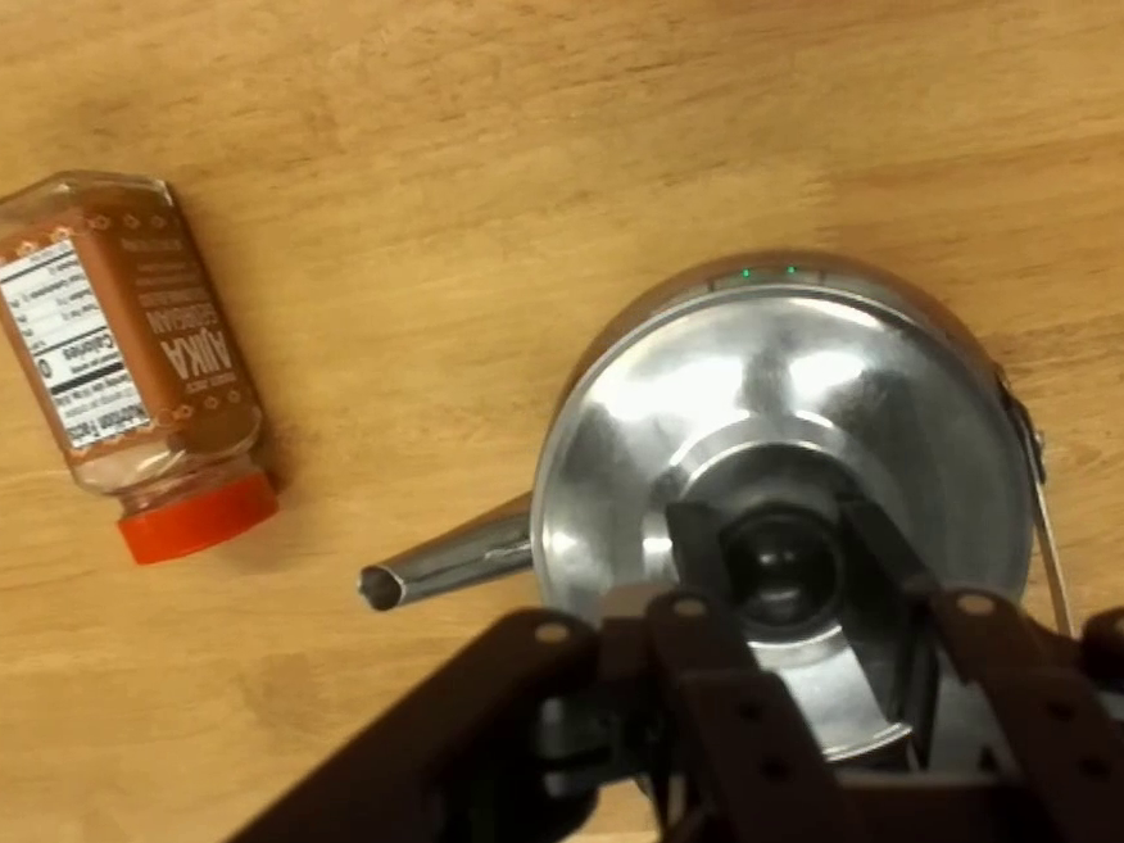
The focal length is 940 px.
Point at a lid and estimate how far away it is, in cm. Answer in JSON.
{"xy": [785, 395], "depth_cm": 17.5}
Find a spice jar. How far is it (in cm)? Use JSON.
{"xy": [78, 245], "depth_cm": 24.9}
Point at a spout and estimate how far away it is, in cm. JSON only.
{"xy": [483, 549], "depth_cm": 23.5}
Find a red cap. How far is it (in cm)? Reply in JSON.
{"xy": [214, 515], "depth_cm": 27.1}
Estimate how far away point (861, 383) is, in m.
0.175
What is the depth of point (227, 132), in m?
0.278
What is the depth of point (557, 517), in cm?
18.6
